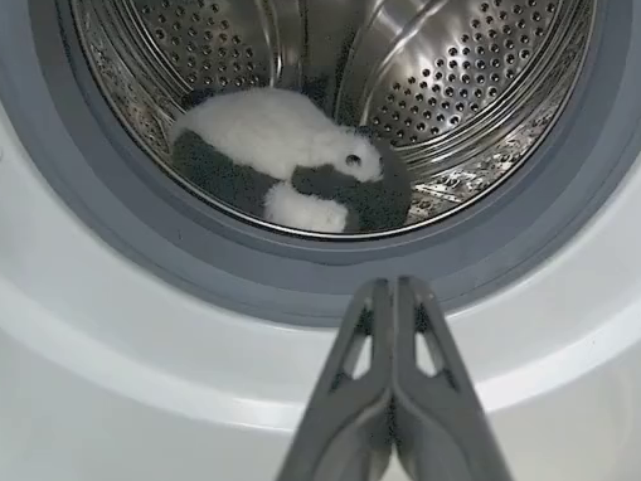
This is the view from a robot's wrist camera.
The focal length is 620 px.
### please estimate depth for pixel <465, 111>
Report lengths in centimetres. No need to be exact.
70 centimetres.

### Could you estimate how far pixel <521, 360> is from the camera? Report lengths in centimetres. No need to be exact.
40 centimetres.

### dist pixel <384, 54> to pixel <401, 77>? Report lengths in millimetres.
31 millimetres.

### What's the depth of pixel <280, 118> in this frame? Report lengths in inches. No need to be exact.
21 inches.

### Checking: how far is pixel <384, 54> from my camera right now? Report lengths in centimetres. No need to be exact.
68 centimetres.

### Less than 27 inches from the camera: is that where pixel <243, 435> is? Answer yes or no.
Yes.

